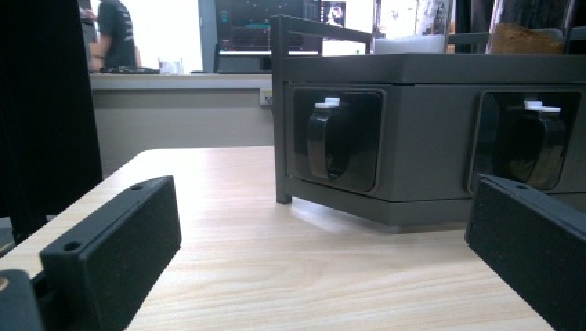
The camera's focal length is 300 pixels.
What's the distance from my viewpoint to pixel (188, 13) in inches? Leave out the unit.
104.9

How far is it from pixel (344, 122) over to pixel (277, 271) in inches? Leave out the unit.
4.0

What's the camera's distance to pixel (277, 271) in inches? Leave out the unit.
6.7

